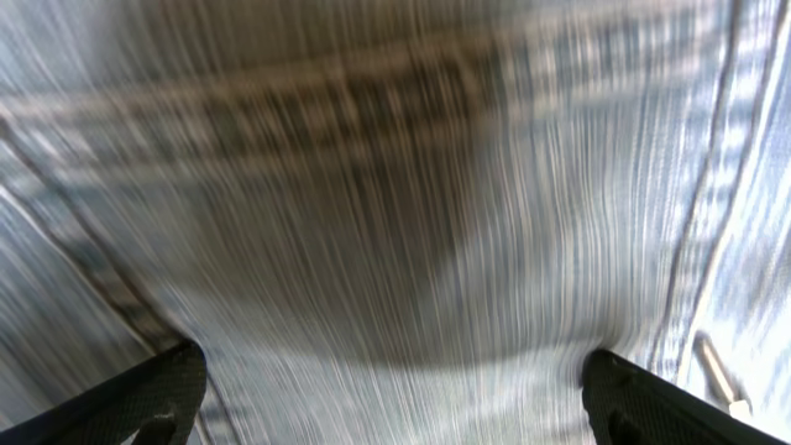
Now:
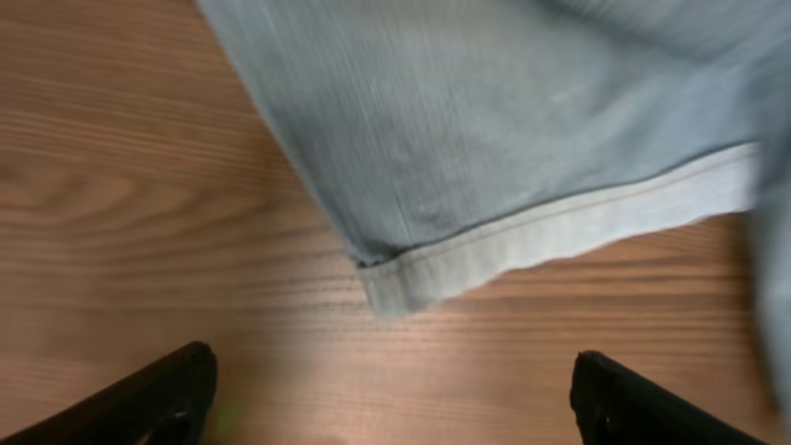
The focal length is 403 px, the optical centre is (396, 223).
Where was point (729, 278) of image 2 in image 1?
out of view
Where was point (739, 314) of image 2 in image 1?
out of view
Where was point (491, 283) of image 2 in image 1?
out of view
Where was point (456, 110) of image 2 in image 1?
out of view
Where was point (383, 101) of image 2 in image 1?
out of view
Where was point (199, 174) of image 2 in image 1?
out of view
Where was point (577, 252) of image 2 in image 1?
out of view
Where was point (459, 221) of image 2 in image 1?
out of view
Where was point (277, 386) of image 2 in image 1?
out of view
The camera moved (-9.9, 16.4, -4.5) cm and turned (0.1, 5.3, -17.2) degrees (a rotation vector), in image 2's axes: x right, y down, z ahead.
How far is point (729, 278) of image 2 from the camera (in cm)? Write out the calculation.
In image 1: out of view, so can't triangulate
Depth ≈ 21.3 cm
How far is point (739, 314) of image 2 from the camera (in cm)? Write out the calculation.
In image 1: out of view, so can't triangulate
Depth ≈ 22.2 cm
